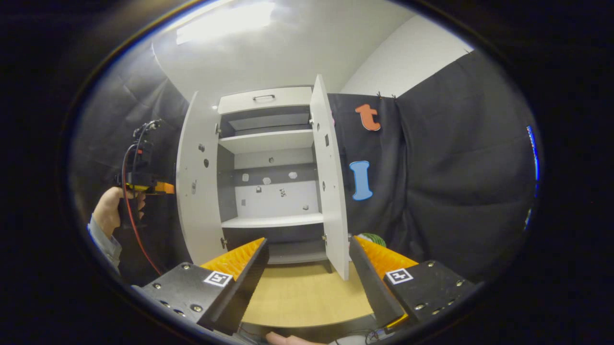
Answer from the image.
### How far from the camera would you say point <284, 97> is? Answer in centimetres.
71.9

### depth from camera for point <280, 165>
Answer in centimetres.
99.6

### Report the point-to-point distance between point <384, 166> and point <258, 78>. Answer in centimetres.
234.4

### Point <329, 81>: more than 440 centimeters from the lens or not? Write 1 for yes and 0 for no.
0

